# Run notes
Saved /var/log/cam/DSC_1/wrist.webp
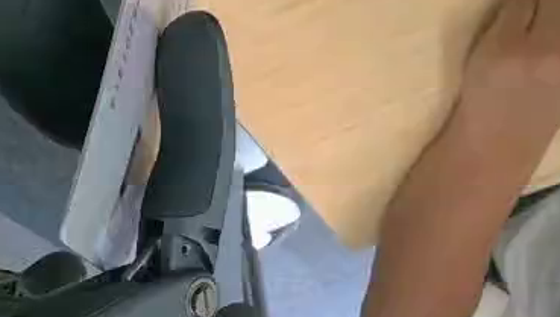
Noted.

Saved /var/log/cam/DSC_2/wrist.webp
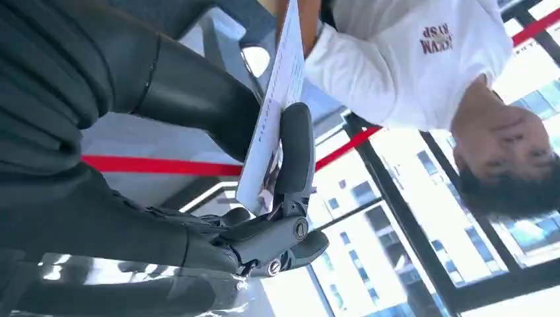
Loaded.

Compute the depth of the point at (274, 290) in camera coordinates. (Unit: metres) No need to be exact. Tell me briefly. Close to 2.97 meters.
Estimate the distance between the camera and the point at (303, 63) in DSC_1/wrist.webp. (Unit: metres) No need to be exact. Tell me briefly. 0.43 meters from the camera.
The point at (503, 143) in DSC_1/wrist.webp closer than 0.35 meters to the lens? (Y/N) N
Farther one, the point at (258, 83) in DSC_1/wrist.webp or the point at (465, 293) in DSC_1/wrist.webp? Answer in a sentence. It would be the point at (465, 293) in DSC_1/wrist.webp.
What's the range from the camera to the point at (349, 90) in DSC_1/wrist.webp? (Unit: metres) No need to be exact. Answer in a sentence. It's roughly 0.47 meters from the lens.
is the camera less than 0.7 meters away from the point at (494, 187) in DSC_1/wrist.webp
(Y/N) Y
